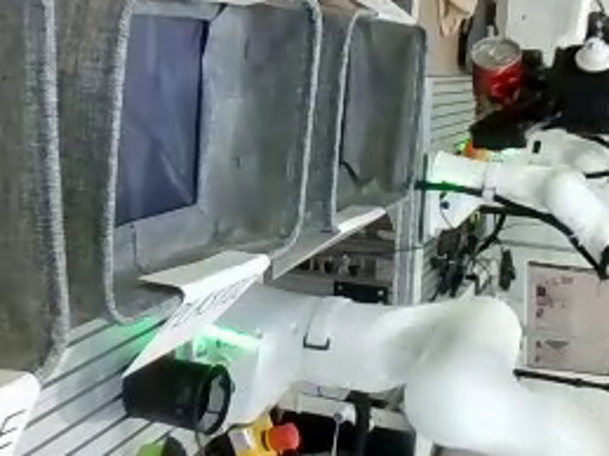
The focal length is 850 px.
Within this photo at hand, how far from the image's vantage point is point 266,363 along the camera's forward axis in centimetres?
104.4

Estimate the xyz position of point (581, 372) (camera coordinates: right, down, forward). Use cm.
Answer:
(101.9, 53.0, 299.6)

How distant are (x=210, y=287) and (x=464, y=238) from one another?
1975 mm

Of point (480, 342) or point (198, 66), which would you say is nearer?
point (198, 66)

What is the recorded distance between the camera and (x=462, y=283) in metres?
2.608

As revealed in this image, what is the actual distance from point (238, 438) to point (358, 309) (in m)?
0.253

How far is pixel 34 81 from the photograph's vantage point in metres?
0.423

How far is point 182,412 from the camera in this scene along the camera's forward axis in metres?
0.943

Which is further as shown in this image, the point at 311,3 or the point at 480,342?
the point at 480,342

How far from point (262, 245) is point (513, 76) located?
32.5 cm

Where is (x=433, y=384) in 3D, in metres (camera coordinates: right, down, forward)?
(0.145, 0.176, 0.941)

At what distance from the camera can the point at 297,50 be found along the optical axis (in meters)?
0.732

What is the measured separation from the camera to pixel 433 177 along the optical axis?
7.095ft

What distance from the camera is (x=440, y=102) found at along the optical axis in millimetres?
2207

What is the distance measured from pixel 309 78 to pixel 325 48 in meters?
0.057

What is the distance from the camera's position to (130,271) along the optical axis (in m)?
0.641

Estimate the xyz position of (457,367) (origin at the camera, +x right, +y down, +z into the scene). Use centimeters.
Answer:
(17.1, 15.7, 93.9)

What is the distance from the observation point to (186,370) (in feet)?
3.118

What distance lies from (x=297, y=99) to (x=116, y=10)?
11.55 inches

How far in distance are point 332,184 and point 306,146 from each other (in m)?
0.081
